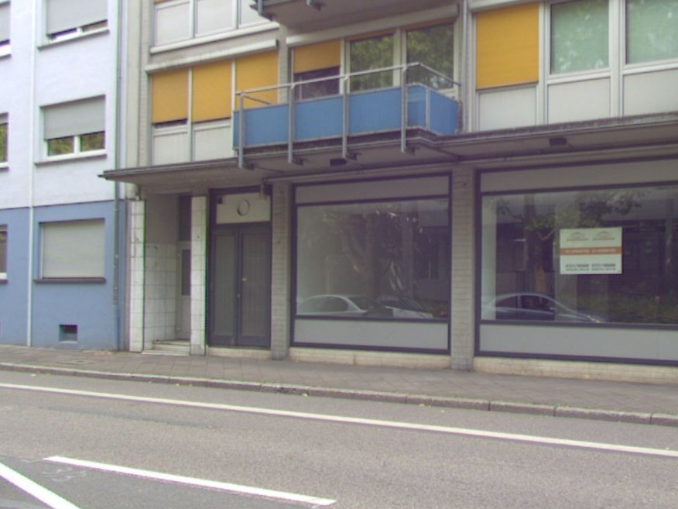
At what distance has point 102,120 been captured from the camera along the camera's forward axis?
1866 cm

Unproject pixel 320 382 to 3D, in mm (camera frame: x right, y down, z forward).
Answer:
(-275, 1991, 12465)

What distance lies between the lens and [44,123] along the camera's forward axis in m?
20.0

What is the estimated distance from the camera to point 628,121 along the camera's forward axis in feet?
34.1

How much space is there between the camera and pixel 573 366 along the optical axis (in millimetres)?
11756

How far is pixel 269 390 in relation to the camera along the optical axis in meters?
12.3

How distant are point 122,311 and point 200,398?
6627mm

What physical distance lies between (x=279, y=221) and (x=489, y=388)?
593 centimetres

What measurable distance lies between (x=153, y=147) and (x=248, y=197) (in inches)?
119

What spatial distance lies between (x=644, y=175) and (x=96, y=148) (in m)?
15.4

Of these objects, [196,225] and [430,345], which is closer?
[430,345]

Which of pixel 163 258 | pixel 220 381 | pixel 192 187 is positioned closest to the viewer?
pixel 220 381

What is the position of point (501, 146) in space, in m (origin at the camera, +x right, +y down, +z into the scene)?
(2.55, -1.64, 11.90)

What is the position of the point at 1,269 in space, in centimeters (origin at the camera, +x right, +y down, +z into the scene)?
(-888, 39, 2196)

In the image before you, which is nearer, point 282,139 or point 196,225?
point 282,139

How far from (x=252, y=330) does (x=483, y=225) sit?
532cm

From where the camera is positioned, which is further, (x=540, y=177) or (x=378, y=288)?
(x=378, y=288)

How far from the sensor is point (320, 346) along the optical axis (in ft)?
48.3

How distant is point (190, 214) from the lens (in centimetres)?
1822

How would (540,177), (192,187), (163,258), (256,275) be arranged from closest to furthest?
(540,177), (256,275), (192,187), (163,258)

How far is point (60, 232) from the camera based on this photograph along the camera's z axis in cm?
1954

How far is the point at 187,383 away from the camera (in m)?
13.3

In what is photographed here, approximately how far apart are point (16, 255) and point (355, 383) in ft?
38.5
